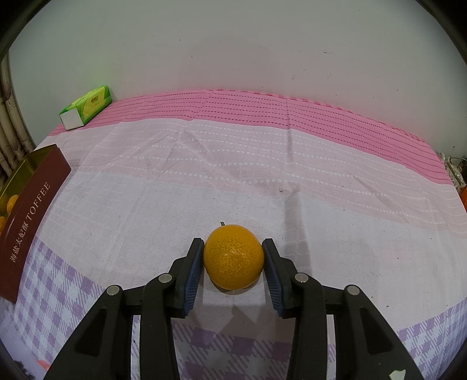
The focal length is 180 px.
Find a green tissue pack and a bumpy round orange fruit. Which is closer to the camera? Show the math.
Green tissue pack: pixel (93, 99), depth ≈ 29.8 cm
Bumpy round orange fruit: pixel (234, 259), depth ≈ 9.1 cm
Compare the depths: 9.1 < 29.8
Closer: bumpy round orange fruit
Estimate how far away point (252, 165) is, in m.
0.179
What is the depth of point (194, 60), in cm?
28.8
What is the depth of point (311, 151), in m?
0.198
